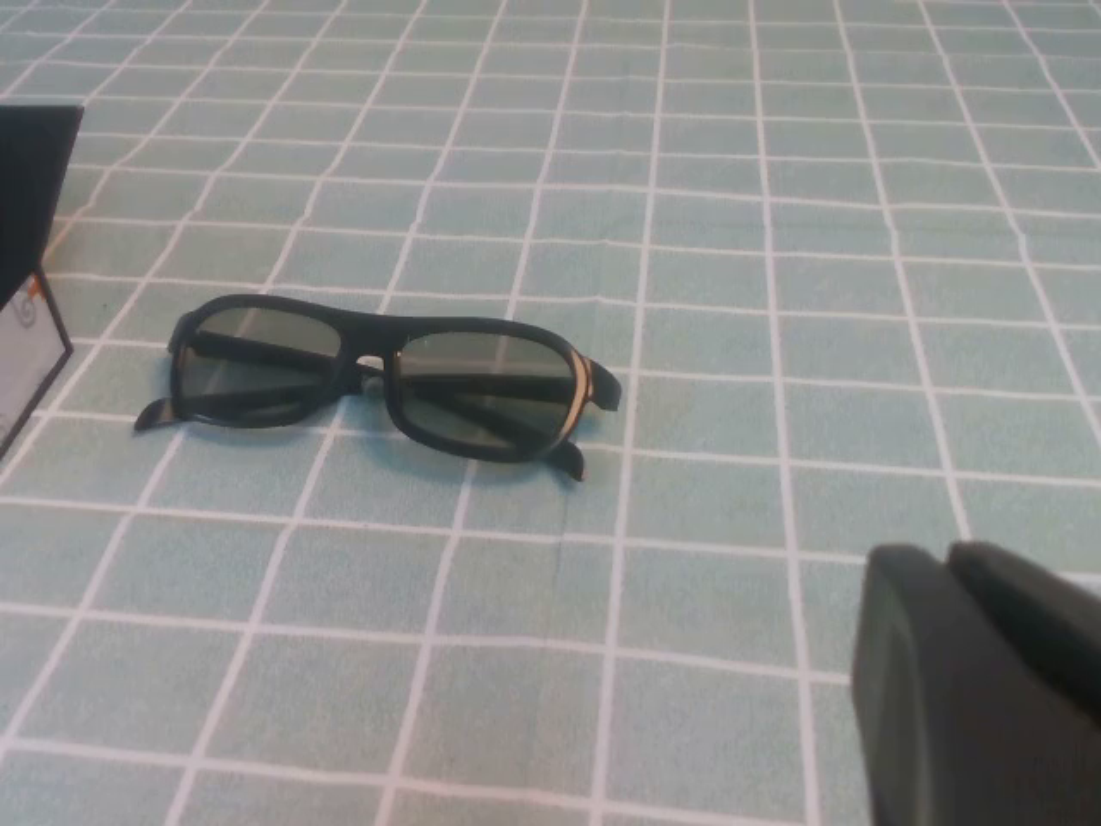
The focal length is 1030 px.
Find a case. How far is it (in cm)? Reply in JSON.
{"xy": [31, 207], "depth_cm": 33.6}
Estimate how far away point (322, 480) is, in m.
0.316
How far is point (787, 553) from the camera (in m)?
0.290
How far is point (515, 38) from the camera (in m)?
0.580
